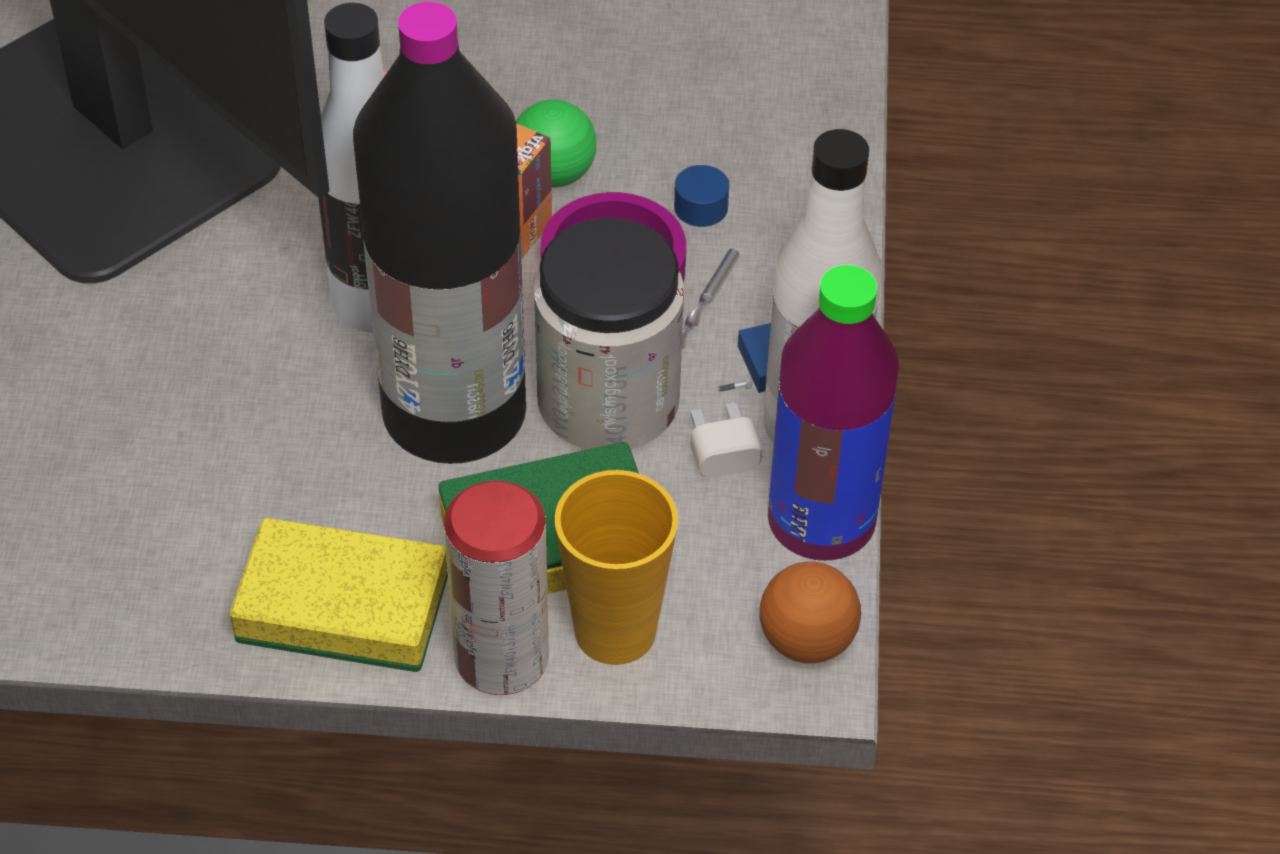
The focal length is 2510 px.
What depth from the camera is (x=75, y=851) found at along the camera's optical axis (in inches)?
34.13

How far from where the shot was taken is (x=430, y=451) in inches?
58.87

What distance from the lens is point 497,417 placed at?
148.4 cm

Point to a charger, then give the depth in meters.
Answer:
(725, 444), 1.482 meters

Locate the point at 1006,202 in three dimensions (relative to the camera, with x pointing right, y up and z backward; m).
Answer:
(0.368, 0.225, -2.526)

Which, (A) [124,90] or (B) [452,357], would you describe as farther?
(A) [124,90]

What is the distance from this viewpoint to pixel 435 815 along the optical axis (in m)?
2.07

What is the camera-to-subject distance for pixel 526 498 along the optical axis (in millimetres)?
1318

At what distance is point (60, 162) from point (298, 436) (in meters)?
0.28

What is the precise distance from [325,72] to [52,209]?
0.22 metres

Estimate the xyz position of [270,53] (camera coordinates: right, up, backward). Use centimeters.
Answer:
(-20.2, 20.4, -137.5)

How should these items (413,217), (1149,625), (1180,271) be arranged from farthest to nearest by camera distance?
(1180,271) > (1149,625) > (413,217)

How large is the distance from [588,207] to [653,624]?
0.33 m

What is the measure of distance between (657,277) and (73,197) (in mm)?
425

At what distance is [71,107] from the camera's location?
1.67 meters

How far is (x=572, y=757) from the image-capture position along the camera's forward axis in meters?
2.11

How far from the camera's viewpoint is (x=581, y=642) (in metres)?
1.41
